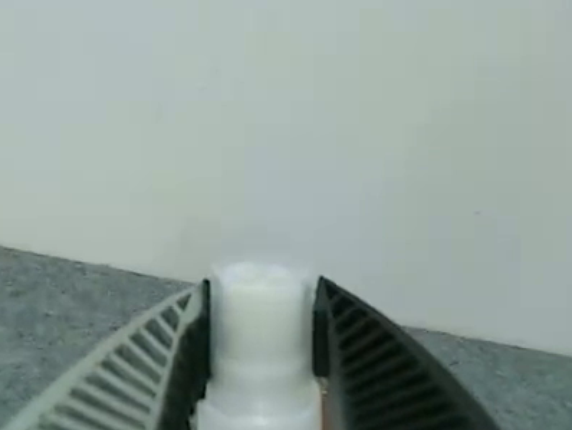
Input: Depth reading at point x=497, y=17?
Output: About 526 mm.
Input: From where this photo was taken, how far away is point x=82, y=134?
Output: About 566 mm.
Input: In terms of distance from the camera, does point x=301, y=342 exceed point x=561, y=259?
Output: No.
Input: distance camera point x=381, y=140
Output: About 589 mm.
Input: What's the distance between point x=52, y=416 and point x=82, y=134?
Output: About 507 mm.
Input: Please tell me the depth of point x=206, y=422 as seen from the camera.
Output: About 132 mm.
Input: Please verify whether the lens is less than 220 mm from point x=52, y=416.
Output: Yes.
